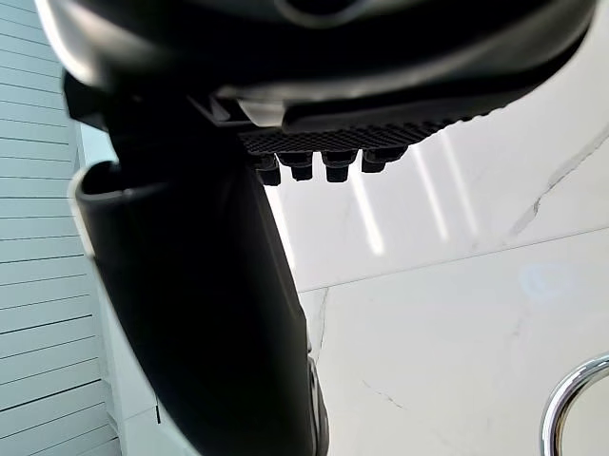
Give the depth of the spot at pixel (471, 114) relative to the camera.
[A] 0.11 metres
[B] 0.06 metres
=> [B] 0.06 metres
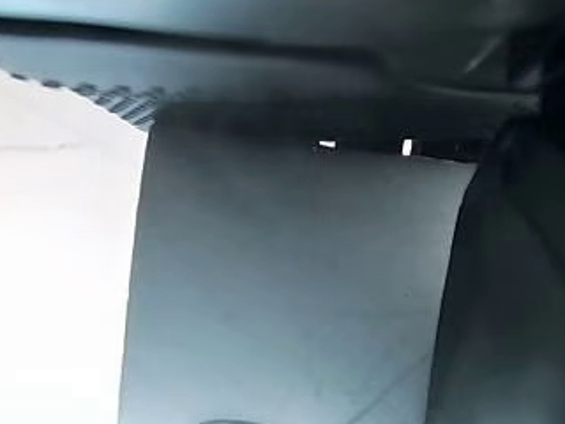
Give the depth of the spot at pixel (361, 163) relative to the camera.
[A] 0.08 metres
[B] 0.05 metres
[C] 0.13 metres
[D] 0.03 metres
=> [A] 0.08 metres
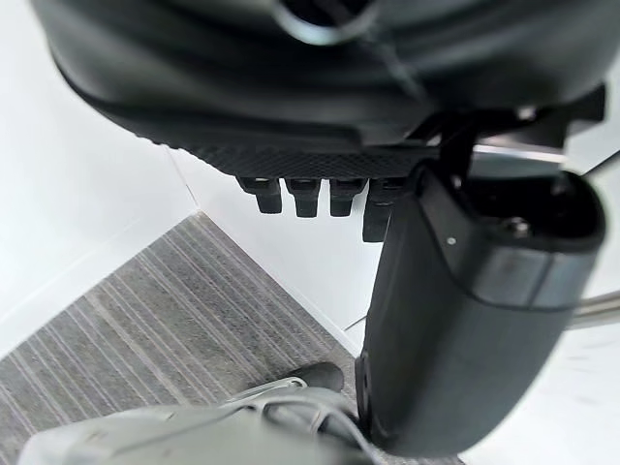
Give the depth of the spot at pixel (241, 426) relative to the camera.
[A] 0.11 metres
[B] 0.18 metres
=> [A] 0.11 metres
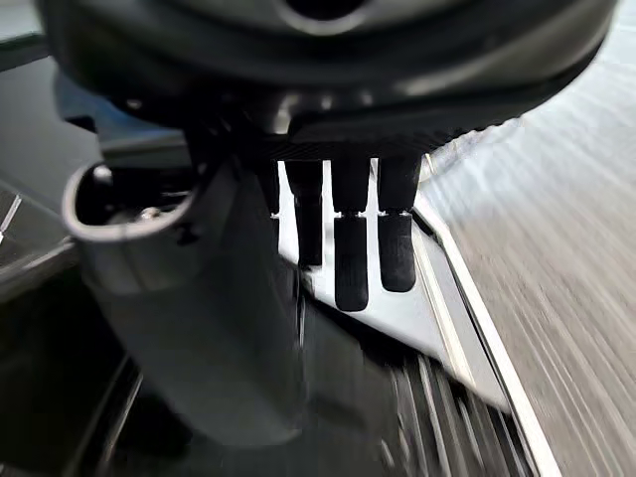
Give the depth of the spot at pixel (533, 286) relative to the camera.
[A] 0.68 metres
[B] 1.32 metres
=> [A] 0.68 metres
